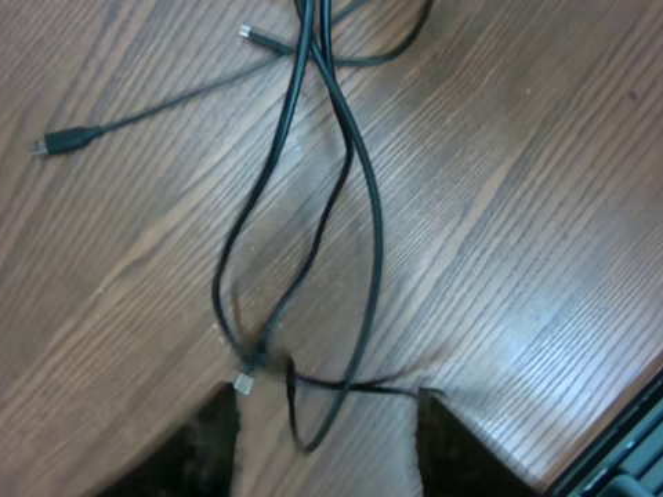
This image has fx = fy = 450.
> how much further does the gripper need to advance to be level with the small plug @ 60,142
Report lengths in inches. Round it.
10
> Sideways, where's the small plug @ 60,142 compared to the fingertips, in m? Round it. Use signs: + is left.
+0.19
